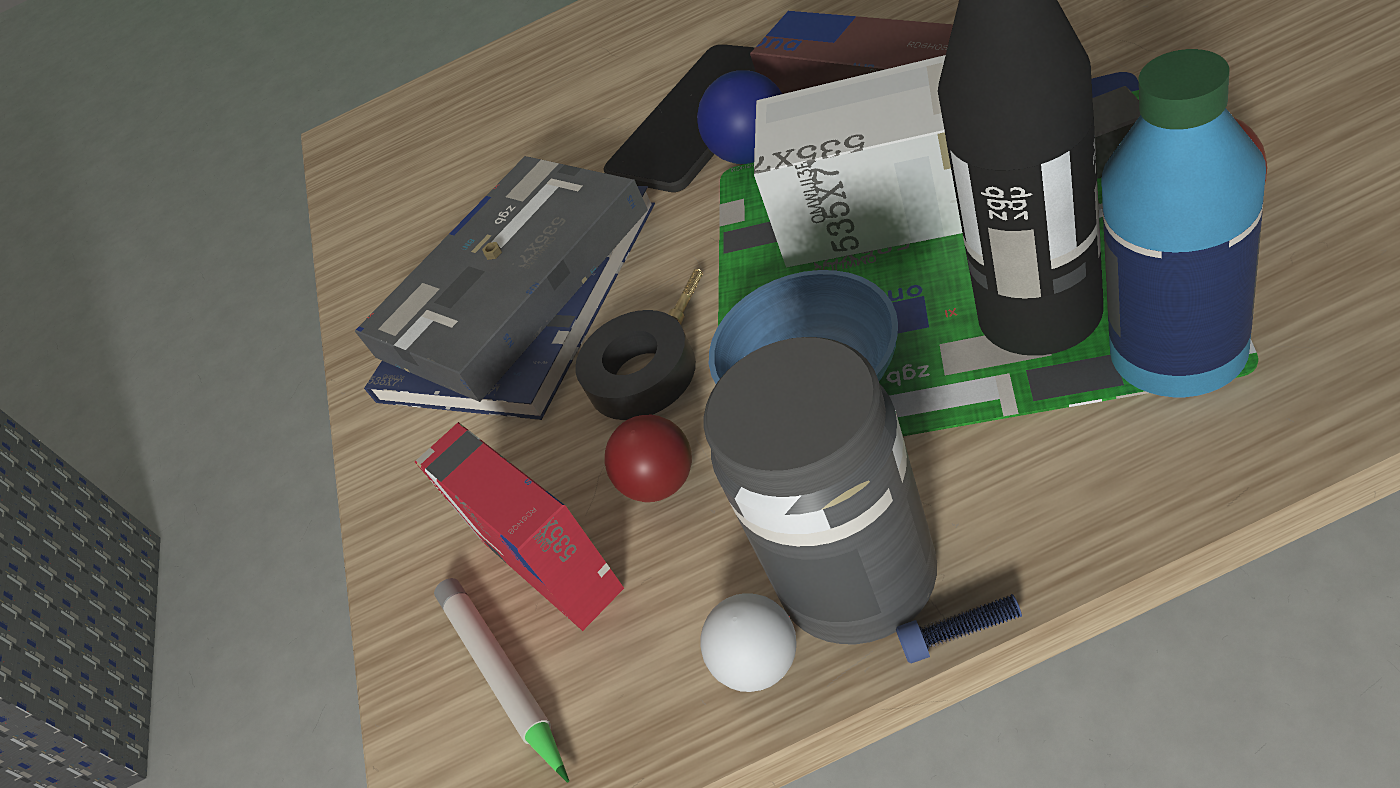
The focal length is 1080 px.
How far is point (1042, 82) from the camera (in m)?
0.411
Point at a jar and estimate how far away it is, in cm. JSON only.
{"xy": [823, 487], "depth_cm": 37.0}
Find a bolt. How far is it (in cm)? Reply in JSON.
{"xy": [961, 625], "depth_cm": 43.1}
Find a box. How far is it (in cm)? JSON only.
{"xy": [856, 164], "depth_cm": 55.5}
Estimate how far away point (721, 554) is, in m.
0.503
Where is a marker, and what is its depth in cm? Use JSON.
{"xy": [499, 672], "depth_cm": 48.3}
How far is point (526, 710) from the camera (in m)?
0.466
